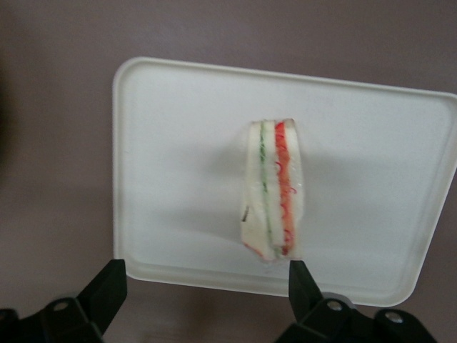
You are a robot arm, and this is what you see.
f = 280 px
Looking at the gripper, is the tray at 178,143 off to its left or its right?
left

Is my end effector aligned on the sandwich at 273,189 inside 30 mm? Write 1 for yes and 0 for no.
0

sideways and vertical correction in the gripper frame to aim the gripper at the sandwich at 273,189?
right 52 mm, up 24 mm

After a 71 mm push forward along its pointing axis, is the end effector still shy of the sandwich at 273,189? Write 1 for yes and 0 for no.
1

